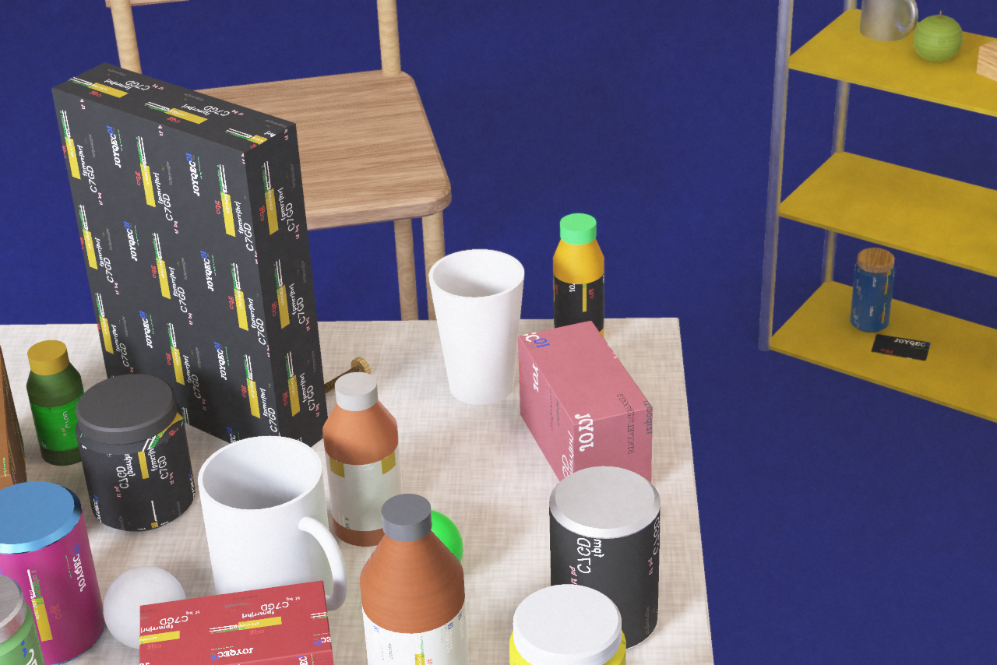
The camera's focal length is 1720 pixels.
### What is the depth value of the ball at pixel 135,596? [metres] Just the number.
1.16

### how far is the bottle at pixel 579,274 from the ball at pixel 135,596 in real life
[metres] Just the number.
0.47

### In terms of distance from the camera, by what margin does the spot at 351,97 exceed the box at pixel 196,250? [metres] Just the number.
1.23

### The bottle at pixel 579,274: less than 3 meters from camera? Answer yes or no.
Yes.

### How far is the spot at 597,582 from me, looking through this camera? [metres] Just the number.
1.14

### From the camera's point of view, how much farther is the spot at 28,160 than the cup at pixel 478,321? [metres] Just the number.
2.02

